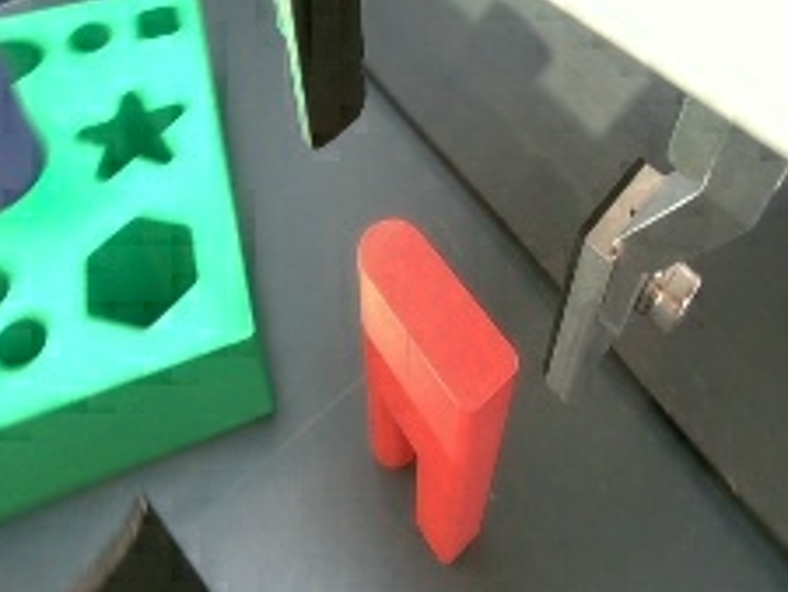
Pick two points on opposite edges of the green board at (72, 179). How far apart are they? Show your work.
Actual size ≈ 23.3 cm
Edge pixels: (42, 11), (125, 466)
Apparent size = √((125 − 42)² + (466 − 11)²) = 463 px
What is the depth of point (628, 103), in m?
0.280
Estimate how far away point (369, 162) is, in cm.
35.4
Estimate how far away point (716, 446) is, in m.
0.253
